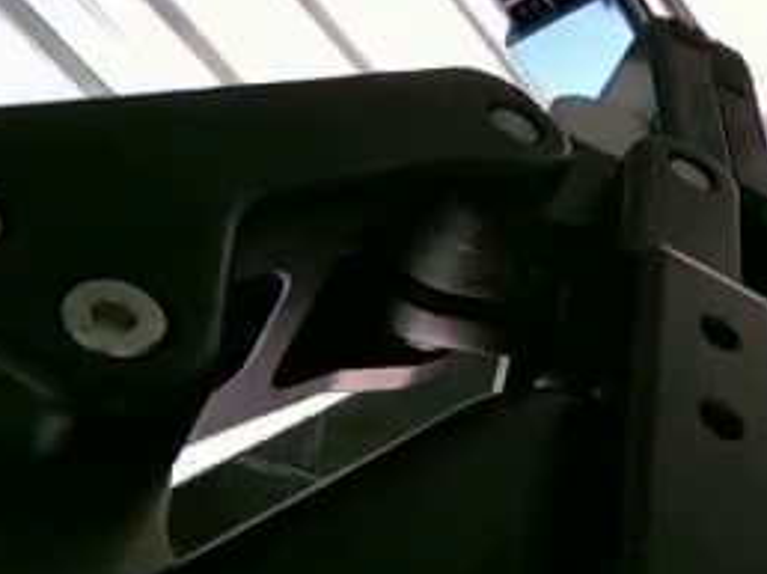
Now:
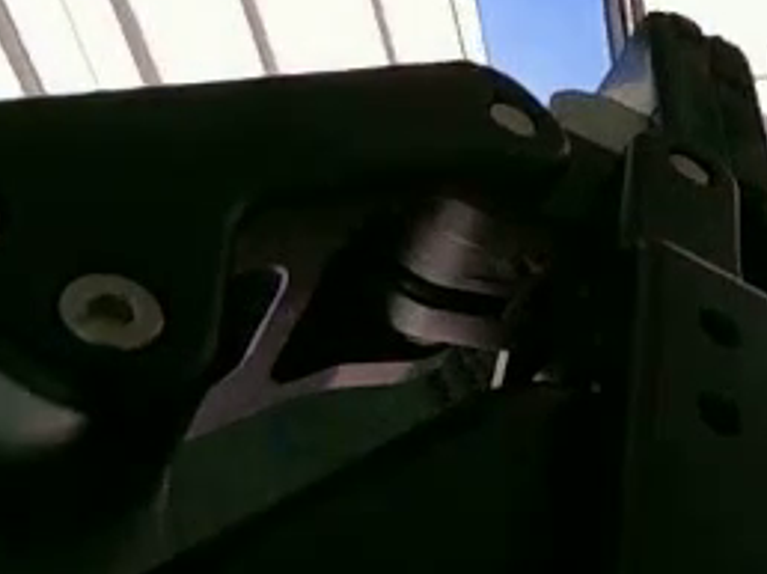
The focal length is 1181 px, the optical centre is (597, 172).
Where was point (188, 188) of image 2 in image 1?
on the gripper
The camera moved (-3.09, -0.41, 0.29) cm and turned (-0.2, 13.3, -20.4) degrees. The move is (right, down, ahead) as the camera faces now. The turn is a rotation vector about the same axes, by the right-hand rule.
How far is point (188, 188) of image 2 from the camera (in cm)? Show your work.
Same point in image 1: it moves with the camera, so can't triangulate
Estimated depth ≈ 8.7 cm
